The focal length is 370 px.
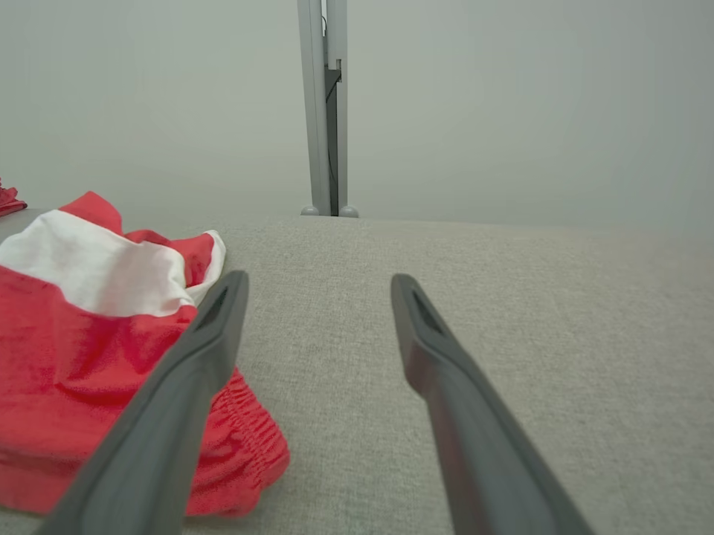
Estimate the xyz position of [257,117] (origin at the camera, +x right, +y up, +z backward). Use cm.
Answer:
(-17.8, 27.0, -63.7)

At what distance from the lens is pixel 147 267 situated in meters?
0.16

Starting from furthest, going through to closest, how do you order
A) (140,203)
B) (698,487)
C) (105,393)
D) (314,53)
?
1. (140,203)
2. (314,53)
3. (698,487)
4. (105,393)

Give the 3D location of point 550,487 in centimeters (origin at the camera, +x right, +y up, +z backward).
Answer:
(2.9, -3.3, -5.6)

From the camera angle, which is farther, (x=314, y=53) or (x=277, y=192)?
(x=277, y=192)

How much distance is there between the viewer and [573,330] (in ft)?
0.82

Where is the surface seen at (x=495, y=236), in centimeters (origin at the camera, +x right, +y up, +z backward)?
(13.6, 3.1, -37.4)

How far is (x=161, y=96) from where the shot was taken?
629mm

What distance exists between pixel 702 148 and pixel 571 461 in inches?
26.41

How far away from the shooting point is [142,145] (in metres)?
0.68

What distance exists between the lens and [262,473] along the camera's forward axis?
0.13 metres

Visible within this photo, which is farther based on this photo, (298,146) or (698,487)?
(298,146)

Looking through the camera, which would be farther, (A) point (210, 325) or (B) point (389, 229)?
(B) point (389, 229)

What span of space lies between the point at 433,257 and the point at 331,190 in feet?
1.43

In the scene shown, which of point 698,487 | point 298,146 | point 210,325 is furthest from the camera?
point 298,146

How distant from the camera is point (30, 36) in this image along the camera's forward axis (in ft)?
1.92

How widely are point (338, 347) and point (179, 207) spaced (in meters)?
0.66

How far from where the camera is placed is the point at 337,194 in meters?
0.73

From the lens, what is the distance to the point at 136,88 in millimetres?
624

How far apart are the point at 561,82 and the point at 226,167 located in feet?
1.91

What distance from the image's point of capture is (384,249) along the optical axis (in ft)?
1.12

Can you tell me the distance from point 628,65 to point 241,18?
0.59 m

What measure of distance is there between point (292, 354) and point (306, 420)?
0.155 ft
